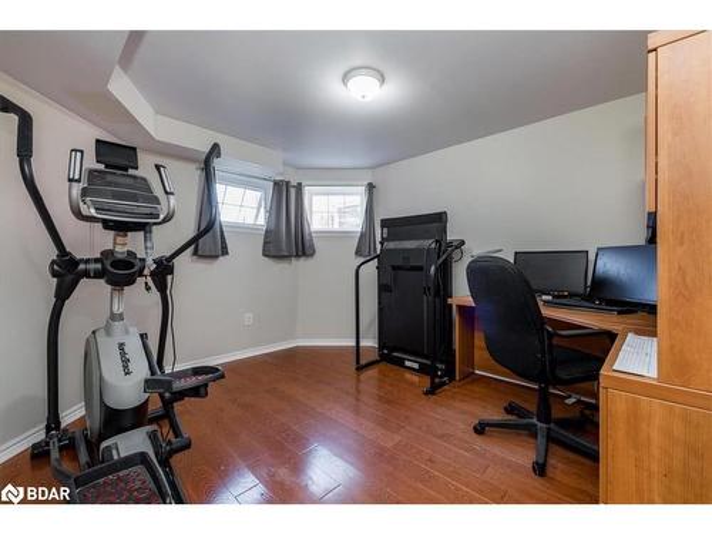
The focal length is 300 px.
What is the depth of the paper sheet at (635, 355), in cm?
95.5
